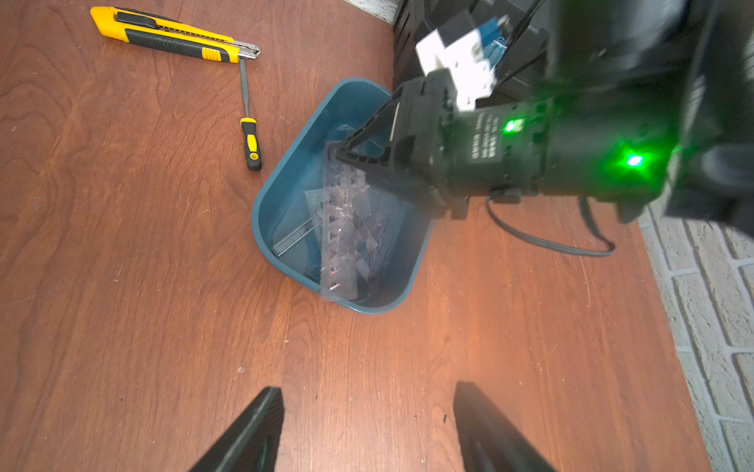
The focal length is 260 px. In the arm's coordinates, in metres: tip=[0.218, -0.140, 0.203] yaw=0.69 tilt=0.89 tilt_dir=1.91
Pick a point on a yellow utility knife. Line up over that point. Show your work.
Yellow utility knife: pixel (176, 34)
Where the gripper would land: (296, 359)
Gap right in the picture ≈ -0.166 m
Gap up in the picture ≈ 0.324 m
Picture right, in the arm's axes = (cos(yaw), sin(yaw)) = (cos(0.69), sin(0.69)) = (0.771, 0.637)
Picture up, in the arm's axes = (-sin(yaw), cos(yaw)) = (-0.637, 0.771)
Move = gap right × picture right + gap up × picture up = -0.166 × (0.771, 0.637) + 0.324 × (-0.637, 0.771) = (-0.334, 0.144) m
New position = tip + move = (0.218, -0.140) + (-0.334, 0.144) = (-0.116, 0.004) m
Length of the move = √((-0.334)² + 0.144²) = 0.364 m
Lined up to begin with (within 0.02 m)? 0.364 ≥ 0.02, so no
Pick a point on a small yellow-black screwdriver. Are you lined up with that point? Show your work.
Small yellow-black screwdriver: pixel (251, 138)
Where the gripper would land: (296, 359)
Gap right in the picture ≈ -0.072 m
Gap up in the picture ≈ 0.219 m
Picture right, in the arm's axes = (cos(yaw), sin(yaw)) = (cos(0.69), sin(0.69)) = (0.771, 0.637)
Picture up, in the arm's axes = (-sin(yaw), cos(yaw)) = (-0.637, 0.771)
Move = gap right × picture right + gap up × picture up = -0.072 × (0.771, 0.637) + 0.219 × (-0.637, 0.771) = (-0.195, 0.123) m
New position = tip + move = (0.218, -0.140) + (-0.195, 0.123) = (0.023, -0.017) m
Length of the move = √((-0.195)² + 0.123²) = 0.231 m
Lined up (within 0.02 m)? 0.231 ≥ 0.02, so no
